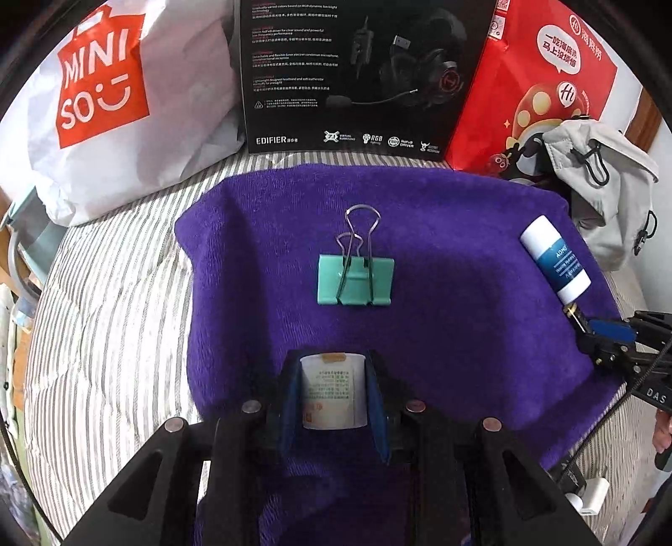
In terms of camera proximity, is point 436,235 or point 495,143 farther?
point 495,143

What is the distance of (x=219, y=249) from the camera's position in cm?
12.4

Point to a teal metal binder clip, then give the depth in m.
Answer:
(355,279), 0.139 m

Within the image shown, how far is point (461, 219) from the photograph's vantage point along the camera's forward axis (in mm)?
188

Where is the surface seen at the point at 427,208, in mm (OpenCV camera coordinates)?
(73, -63, 181)

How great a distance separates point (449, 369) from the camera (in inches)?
5.18

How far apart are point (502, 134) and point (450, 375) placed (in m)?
0.245

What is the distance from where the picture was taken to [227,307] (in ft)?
0.371

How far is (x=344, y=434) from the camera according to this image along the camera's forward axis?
11.1 centimetres

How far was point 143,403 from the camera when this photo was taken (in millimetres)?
110

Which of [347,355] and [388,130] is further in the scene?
[388,130]

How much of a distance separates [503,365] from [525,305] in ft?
0.189

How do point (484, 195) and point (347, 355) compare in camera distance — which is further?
point (484, 195)

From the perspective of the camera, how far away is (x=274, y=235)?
0.509 feet

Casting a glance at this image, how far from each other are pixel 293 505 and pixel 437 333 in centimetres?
12.2

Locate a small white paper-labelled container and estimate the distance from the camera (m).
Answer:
[333, 390], 0.094 m

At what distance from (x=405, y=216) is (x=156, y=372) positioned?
196 millimetres

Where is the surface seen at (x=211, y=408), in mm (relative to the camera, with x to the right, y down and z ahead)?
(-46, 45, 84)

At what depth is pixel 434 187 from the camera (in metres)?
0.174

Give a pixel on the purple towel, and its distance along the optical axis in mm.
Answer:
[462,294], 156 mm
